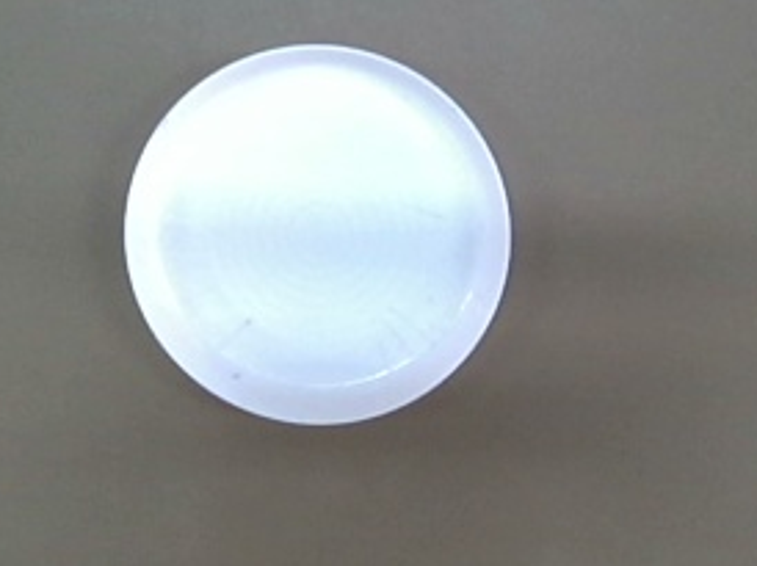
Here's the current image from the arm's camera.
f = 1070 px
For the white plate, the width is 0.184 m.
